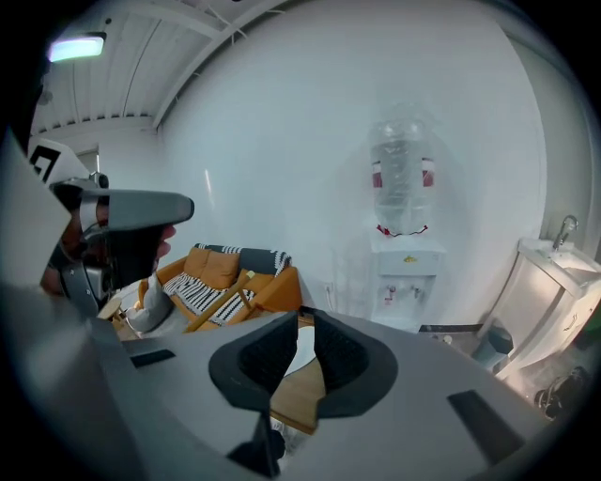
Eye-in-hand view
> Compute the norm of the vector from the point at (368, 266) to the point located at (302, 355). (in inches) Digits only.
26.6
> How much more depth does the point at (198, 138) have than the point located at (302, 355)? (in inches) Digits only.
30.2
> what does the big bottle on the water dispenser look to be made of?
Clear plastic
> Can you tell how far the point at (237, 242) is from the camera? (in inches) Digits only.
52.0
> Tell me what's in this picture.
A fisheye view past a gripper shows a white-walled room with a brown sofa, a water dispenser with a large bottle on top, and a sink cabinet on the right.
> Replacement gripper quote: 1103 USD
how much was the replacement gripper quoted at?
The replacement gripper was quoted at 1103 USD.
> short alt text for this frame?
Wrist-camera view of a white-walled room
